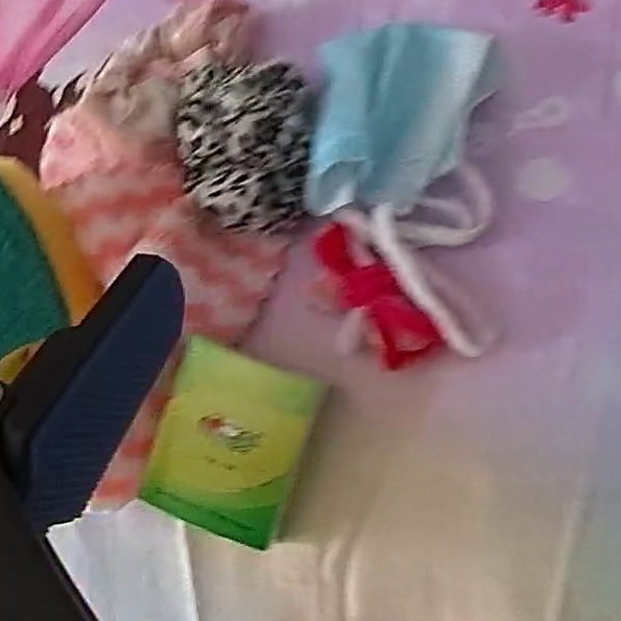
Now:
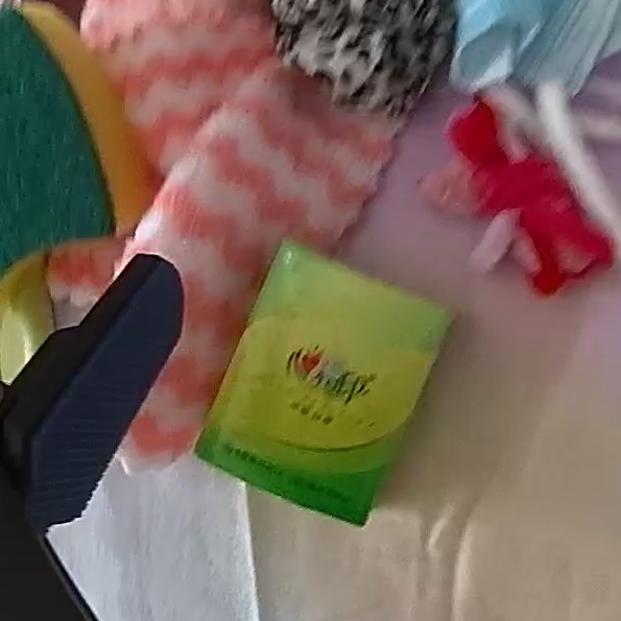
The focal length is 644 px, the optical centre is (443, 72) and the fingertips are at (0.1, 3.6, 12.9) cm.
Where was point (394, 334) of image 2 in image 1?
[277, 403]
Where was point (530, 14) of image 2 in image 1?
[364, 152]
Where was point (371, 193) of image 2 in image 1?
[265, 296]
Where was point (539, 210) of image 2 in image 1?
[382, 305]
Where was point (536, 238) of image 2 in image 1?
[382, 327]
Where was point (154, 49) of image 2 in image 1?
[92, 191]
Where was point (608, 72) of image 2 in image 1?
[444, 189]
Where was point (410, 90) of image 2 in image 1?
[287, 215]
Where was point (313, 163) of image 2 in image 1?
[216, 275]
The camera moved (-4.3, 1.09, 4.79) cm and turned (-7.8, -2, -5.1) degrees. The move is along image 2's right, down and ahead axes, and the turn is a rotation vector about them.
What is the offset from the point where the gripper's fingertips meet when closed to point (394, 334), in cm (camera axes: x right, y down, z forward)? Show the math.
In image 1: (277, 403)
Lens distortion: too large to triangulate
Depth by eye: about 14.6 cm
Right of the camera: about -1.2 cm
Down from the camera: about 6.3 cm
From the fingertips = (right, down, depth) - fingertips = (-1.2, 6.3, 14.6) - (0.1, 3.6, 12.9) = (-1.3, 2.7, 1.7) cm
Between the fingers? no
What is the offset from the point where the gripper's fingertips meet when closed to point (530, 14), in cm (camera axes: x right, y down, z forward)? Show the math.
In image 1: (364, 152)
Lens distortion: small
Corrected for the turn = (364, 152) rotated by (7.8, 2, 5.1) degrees = (384, 58)
Parallax in x = 384 - 530 = -146 px
Pixels from centre = 384 - 443 = -59 px
Depth = (focal length * move right - pixels from centre * move ahead) / parallax = (644 * (-4.3) - (-59) * 4.79) / (-146) = (-2769.2 - (-282.61)) / (-146) = -2486.59 / (-146) = 17.0 cm
Right of the camera = (x - centre x) * depth / focal length = (530 - 443) * 17.0 / 644 = 2.3 cm
Down from the camera = (y - centre y) * depth / focal length = (14 - 72) * 17.0 / 644 = -1.5 cm
From the fingertips = (right, down, depth) - fingertips = (2.3, -1.5, 17.0) - (0.1, 3.6, 12.9) = (2.2, -5.1, 4.1) cm
Between the fingers? no
